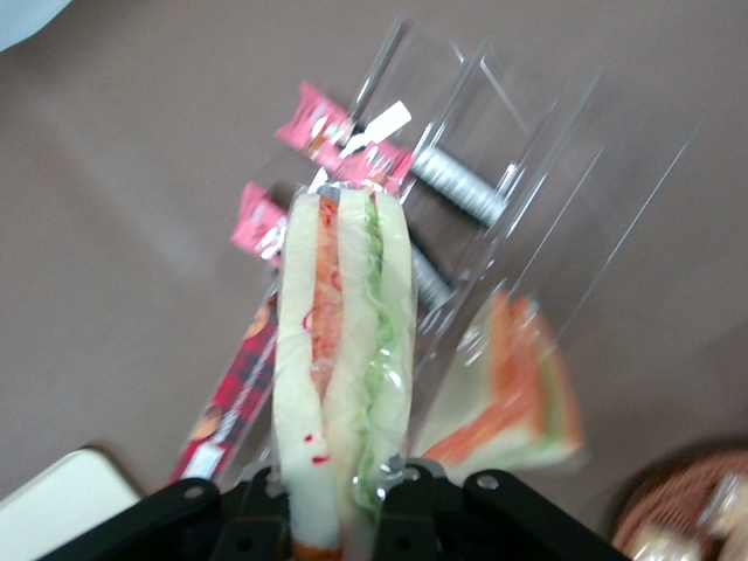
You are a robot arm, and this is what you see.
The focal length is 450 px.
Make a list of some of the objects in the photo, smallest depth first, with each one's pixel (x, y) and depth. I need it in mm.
- plastic wrapped snack: [343, 389], 134 mm
- plastic wrapped snack: [506, 400], 245 mm
- red plaid snack packet: [221, 428], 406 mm
- plastic wrapped snack: [260, 229], 419 mm
- clear plastic tray: [417, 66], 447 mm
- brown woven basket: [674, 496], 458 mm
- white plastic object: [83, 489], 555 mm

